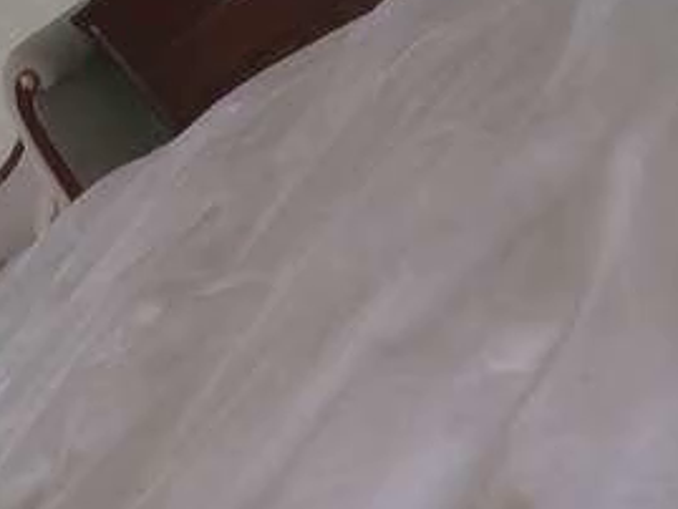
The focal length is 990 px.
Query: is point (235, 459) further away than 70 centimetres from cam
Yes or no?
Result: No
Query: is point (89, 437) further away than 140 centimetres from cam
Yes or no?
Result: No
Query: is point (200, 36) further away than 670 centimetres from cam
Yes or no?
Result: No
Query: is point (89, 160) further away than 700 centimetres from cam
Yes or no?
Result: No
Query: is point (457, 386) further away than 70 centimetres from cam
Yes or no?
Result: No
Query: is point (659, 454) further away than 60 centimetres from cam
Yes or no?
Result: No
